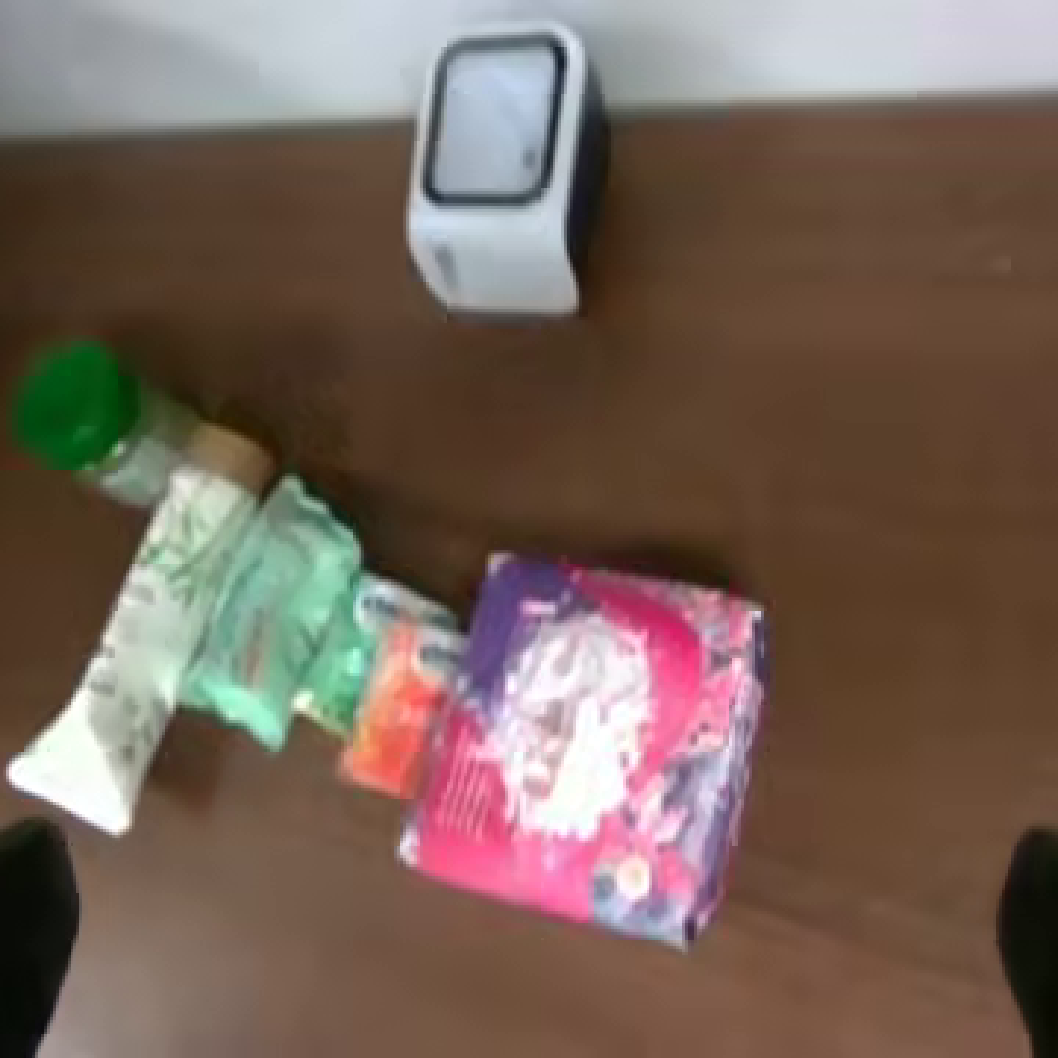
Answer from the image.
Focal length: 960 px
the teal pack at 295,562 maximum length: 11.3 cm
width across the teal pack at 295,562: 5.3 cm
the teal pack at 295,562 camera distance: 46.2 cm
